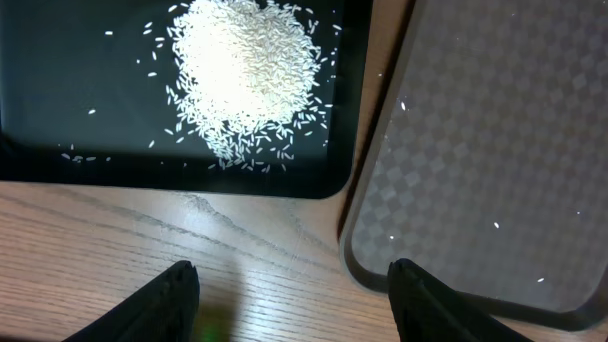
<question>Could you tell me how far to the left or right the black tray seen at 55,71 is from the fingers? Report lengths in centimetres.</question>
<answer>17.3 cm to the left.</answer>
<question>Approach-axis distance from fingertips to the black tray seen at 55,71, please. Report lengths in centimetres.</question>
<answer>Roughly 17.1 cm.</answer>
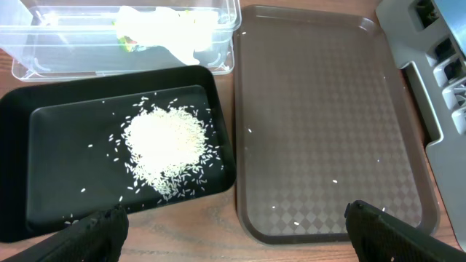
<question>Could you tell me how far to the left or right the brown tray seen at 329,148 is from the fingers? Report lengths in centimetres.</question>
<answer>14.9 cm to the right.</answer>
<question>Approach-axis distance from fingertips to the black tray seen at 62,116, please. Report lengths in centimetres.</question>
<answer>Roughly 23.6 cm.</answer>
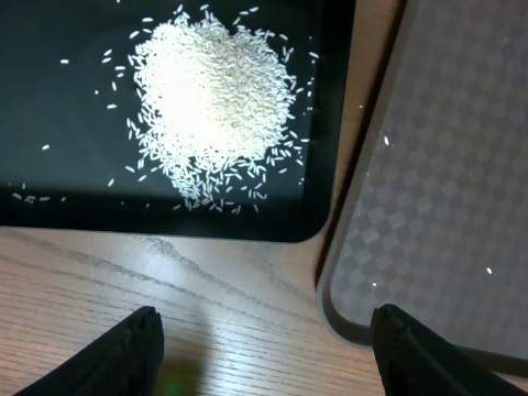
<question>Could you tell me how far to the left or right the black tray seen at 3,102 is from the fingers? Report lengths in centimetres.</question>
<answer>17.5 cm to the left.</answer>
<question>Approach-axis distance from fingertips to the black tray seen at 3,102, please. Report lengths in centimetres.</question>
<answer>Roughly 17.1 cm.</answer>
